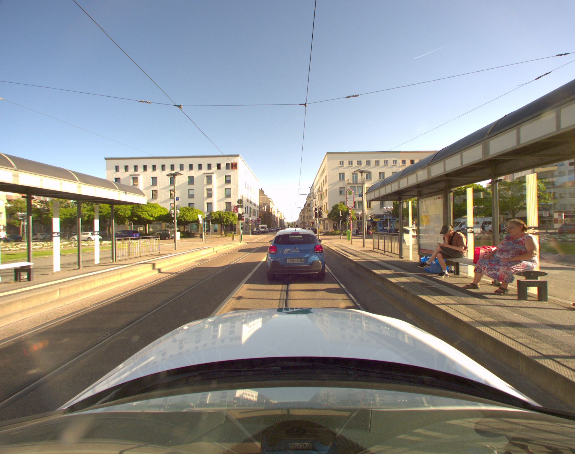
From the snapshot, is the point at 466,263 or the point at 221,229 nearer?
the point at 466,263

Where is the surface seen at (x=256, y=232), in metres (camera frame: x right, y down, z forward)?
(-8.32, 1.58, 51.19)

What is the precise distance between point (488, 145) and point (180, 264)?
1004 centimetres

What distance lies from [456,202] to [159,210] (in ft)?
174

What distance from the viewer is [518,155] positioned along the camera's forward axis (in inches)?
155

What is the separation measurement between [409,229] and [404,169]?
2.74m

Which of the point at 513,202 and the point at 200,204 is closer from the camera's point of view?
the point at 200,204

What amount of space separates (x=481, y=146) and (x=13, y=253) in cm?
2446

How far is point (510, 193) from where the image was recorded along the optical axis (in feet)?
191

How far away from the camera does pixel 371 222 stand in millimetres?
41405

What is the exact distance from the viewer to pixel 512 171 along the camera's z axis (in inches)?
160

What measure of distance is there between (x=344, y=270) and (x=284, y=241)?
8.89ft

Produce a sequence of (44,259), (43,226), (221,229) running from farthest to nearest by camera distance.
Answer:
(43,226) > (221,229) > (44,259)

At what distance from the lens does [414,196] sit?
7471 mm

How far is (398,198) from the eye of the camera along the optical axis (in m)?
8.38

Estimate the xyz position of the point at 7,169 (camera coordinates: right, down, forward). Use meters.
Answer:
(-5.73, -1.13, 4.34)

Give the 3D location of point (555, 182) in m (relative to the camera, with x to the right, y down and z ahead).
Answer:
(67.48, -10.80, 55.08)

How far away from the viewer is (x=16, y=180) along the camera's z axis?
4.48 metres

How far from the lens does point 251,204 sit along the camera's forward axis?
207 ft

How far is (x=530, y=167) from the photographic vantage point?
3749 mm

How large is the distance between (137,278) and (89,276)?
3.75ft

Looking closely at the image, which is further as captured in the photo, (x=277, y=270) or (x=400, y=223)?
(x=400, y=223)

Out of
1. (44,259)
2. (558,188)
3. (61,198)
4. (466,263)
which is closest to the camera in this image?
(466,263)
